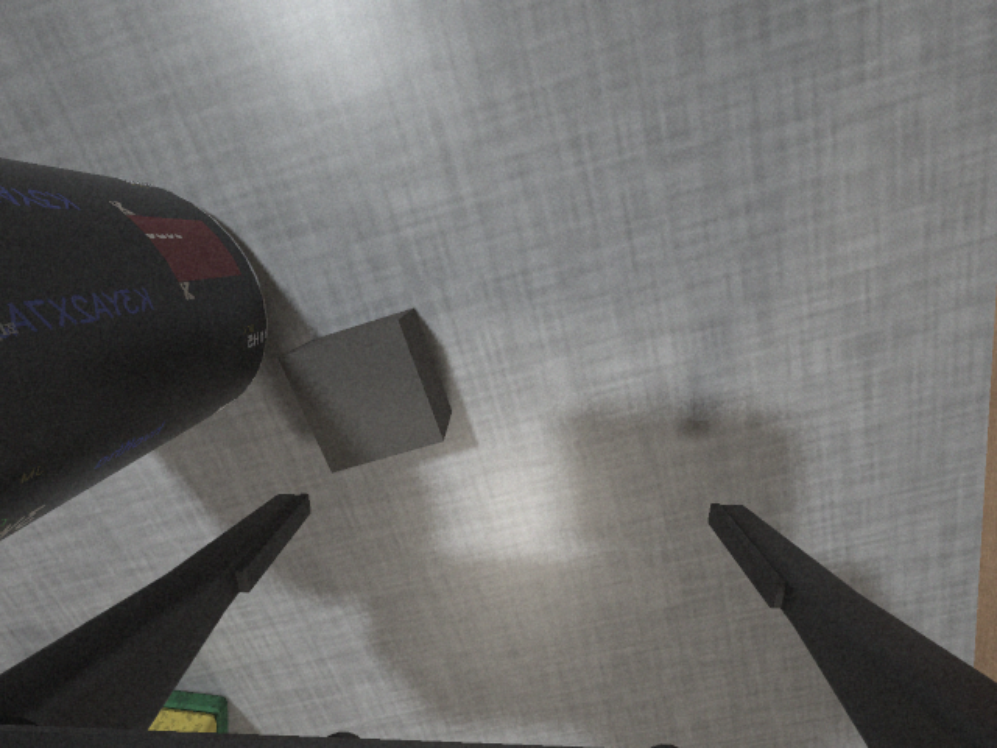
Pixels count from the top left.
Input: In the image from the wrist camera, what shift lines the gripper up on the spot at x=782, y=716? Measure in metres.
Output: 0.108 to the right, then 0.106 down
Input: In which direction and by how much should the end effector translate sideways to align with the block @ x=369, y=390? Measure in metres.
Output: 0.034 to the left
Input: Is the spot at x=884, y=574 located on the left relative to the gripper in this image? True or false?
Output: false
